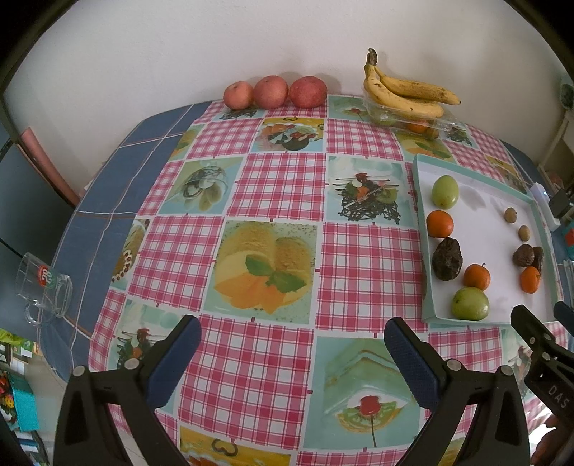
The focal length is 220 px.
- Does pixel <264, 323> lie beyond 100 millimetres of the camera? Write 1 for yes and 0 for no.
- 1
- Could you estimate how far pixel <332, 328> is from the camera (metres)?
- 0.207 metres
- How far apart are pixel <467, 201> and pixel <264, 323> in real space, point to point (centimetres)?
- 34.0 centimetres
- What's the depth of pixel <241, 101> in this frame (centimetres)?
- 39.8 centimetres
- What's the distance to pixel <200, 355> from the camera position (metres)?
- 0.199 metres
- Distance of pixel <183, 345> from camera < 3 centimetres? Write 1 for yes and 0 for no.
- 0
